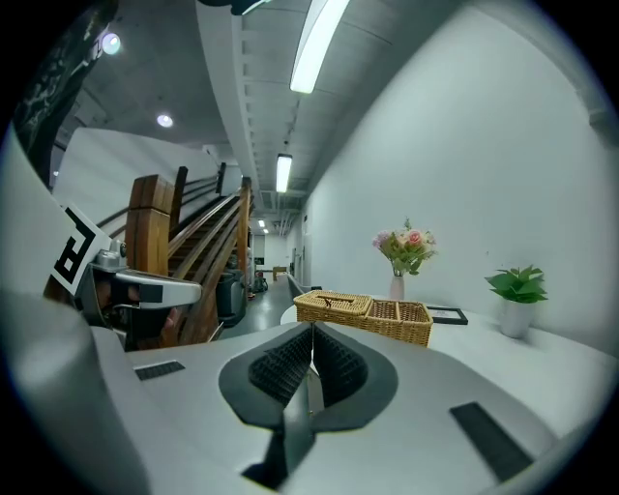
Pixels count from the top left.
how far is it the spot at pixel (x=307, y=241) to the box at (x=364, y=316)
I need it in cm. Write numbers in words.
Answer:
three hundred nineteen centimetres
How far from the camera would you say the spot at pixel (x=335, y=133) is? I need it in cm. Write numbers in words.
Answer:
one hundred seventy-six centimetres
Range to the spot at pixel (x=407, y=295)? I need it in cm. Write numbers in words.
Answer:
seventy-one centimetres
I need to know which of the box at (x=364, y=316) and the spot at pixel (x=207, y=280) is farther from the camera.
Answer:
the spot at pixel (x=207, y=280)
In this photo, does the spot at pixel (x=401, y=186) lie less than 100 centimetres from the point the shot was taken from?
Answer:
yes
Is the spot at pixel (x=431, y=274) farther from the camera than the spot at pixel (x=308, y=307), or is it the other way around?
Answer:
the spot at pixel (x=431, y=274)
